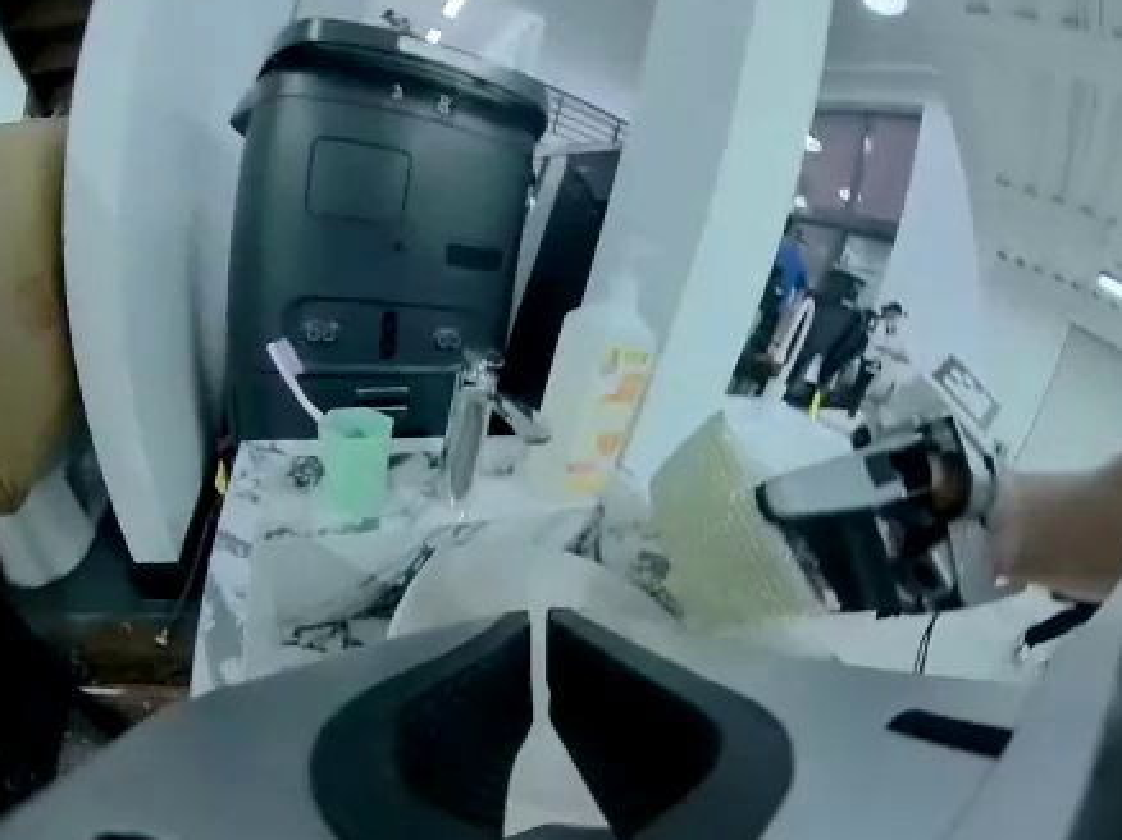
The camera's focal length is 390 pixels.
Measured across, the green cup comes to 6 cm.
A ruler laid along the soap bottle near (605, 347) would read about 27 cm.
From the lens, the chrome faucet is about 37 cm away.
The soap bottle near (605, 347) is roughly 11 cm across.
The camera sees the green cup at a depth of 35 cm.
